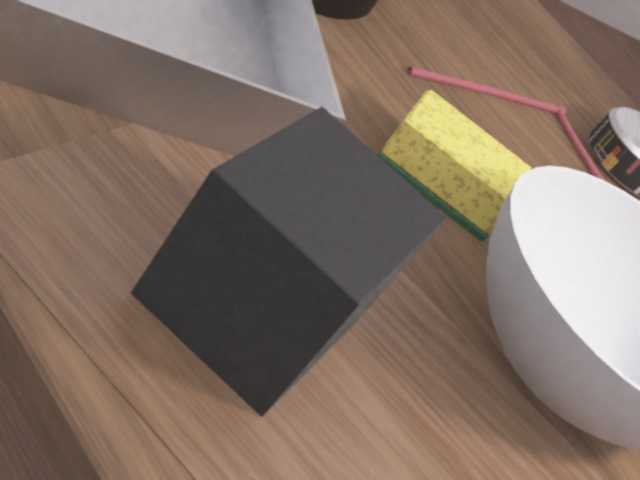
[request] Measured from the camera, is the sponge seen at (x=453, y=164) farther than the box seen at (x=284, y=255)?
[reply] Yes
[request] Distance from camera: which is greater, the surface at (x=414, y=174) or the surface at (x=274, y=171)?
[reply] The surface at (x=414, y=174)
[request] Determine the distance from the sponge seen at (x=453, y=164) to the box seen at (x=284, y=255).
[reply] 25.9 centimeters
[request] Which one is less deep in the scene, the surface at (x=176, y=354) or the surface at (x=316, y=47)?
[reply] The surface at (x=176, y=354)
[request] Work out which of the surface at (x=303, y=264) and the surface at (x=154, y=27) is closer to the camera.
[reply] The surface at (x=303, y=264)
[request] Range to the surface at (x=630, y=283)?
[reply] 68.6 centimeters
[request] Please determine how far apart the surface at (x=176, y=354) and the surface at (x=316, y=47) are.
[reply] 25.0 centimeters
